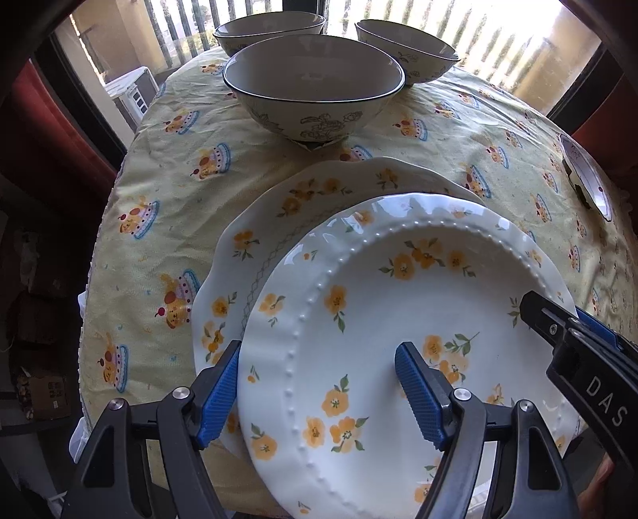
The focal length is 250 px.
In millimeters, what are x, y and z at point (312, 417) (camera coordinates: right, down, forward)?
(-4, 61, 96)

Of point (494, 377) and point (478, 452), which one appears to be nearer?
point (478, 452)

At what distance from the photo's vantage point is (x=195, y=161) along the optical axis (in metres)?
0.172

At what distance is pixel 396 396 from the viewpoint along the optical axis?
11.3cm

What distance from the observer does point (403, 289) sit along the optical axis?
0.122m

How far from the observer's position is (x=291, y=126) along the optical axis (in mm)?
130

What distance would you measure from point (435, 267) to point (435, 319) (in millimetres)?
29

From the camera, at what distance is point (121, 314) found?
0.431ft

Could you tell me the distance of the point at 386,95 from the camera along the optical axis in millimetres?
111

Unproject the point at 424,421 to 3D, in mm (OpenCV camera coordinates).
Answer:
(38, 52, 73)

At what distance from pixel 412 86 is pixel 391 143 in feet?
0.449

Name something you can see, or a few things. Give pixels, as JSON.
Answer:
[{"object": "beaded ring", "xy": [399, 304]}]

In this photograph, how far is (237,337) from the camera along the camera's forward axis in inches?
4.86

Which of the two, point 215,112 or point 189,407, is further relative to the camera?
point 215,112

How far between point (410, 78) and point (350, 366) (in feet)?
0.942

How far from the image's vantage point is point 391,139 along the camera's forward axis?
0.627ft

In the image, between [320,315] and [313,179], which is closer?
[320,315]
